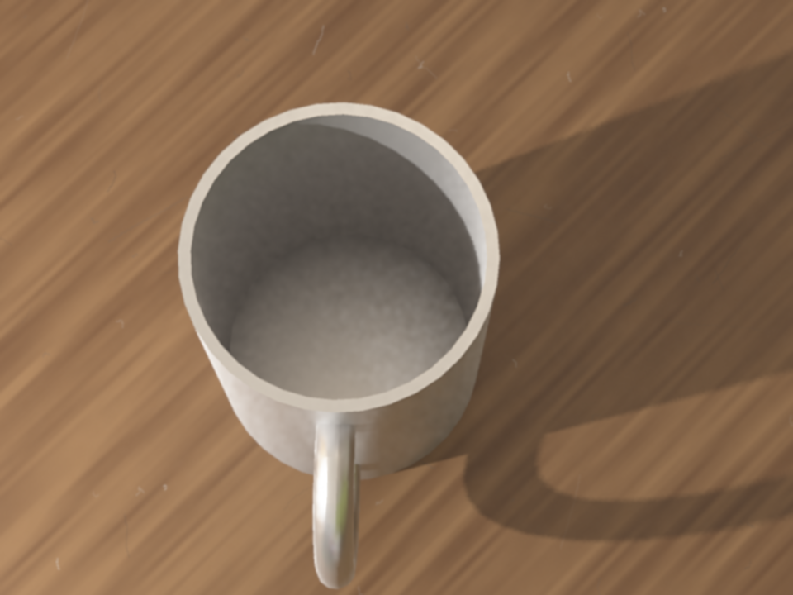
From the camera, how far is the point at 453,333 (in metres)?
0.53

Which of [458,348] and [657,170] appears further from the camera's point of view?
[657,170]

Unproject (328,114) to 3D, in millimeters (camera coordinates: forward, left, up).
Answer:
(438, 17, 45)

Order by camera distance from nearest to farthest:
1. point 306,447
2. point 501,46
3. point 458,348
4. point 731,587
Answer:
point 458,348 → point 306,447 → point 731,587 → point 501,46

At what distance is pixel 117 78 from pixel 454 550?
180mm

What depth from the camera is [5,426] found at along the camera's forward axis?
1.739ft

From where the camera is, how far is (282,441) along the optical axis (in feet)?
1.59

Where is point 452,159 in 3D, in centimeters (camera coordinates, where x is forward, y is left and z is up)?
(43.5, -1.4, 3.4)

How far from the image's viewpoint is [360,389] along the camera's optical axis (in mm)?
529

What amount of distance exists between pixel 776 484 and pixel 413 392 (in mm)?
154

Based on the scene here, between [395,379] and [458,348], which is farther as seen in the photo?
[395,379]

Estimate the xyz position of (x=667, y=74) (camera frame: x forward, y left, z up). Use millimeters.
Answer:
(558, -85, 70)

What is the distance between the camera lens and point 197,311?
42.6cm

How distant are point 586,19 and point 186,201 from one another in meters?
0.14

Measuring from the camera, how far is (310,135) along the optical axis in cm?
45.0

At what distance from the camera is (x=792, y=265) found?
542 mm

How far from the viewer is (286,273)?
538 millimetres

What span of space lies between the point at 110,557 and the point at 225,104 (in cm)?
14.4

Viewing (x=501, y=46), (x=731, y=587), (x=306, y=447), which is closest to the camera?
(x=306, y=447)

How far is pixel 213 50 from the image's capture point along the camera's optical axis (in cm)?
56.0

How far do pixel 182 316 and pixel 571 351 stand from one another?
0.12 meters

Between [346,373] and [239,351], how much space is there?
1.28 inches

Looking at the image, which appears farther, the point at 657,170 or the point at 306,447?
the point at 657,170
